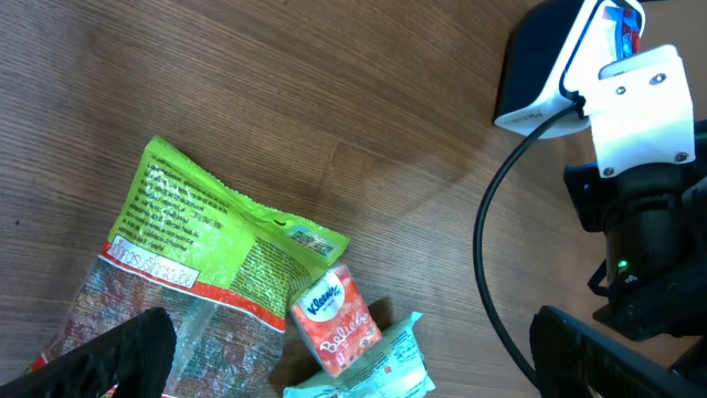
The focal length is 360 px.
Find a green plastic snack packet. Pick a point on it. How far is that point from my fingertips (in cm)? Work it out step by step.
Where the fingertips would meet: pixel (350, 326), depth ≈ 9.5 cm
Green plastic snack packet: pixel (210, 255), depth ≈ 20.8 cm
Ahead = object depth − fingertip depth = 20.8 − 9.5 = 11.3 cm
Right of the fingertips ≈ -8.3 cm
Down from the fingertips ≈ -0.1 cm
Total distance = √(ahead² + right² + down²) = √(11.3² + (-8.3)² + (-0.1)²) = 14.0 cm
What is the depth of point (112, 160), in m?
0.21
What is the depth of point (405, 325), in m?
0.30
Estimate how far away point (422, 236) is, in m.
0.33
